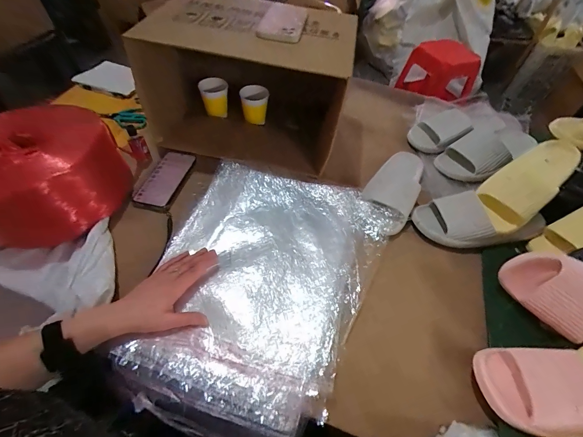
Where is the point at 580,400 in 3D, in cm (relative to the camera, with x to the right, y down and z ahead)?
(38.3, 24.1, 38.1)

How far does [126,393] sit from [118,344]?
7.4 cm

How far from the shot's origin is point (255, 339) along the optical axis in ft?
1.425

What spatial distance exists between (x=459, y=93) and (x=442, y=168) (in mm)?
1509

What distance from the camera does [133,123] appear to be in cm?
75.6

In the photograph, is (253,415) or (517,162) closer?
(253,415)

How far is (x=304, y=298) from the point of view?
48.0 centimetres

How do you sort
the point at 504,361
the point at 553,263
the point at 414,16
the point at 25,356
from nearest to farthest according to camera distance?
the point at 25,356 < the point at 504,361 < the point at 553,263 < the point at 414,16

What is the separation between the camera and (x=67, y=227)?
19.31 inches

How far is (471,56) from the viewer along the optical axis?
1.680m

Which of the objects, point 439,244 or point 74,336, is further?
point 439,244

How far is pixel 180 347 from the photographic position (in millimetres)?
427

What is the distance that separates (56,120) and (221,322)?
483 mm

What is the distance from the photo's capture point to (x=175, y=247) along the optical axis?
0.522 meters

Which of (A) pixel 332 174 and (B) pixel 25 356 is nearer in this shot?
(B) pixel 25 356

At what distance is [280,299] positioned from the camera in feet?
1.563

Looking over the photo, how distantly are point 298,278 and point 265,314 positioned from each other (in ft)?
0.281

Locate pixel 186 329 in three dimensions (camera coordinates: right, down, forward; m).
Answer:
(-0.162, 0.173, 0.445)

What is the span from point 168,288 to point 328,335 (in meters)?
0.260

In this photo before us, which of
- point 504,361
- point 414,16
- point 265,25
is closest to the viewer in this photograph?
point 504,361

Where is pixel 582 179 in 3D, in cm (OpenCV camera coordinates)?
(58.8, -7.9, 58.1)

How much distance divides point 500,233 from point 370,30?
2387 millimetres

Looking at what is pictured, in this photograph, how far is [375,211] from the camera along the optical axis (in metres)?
0.590
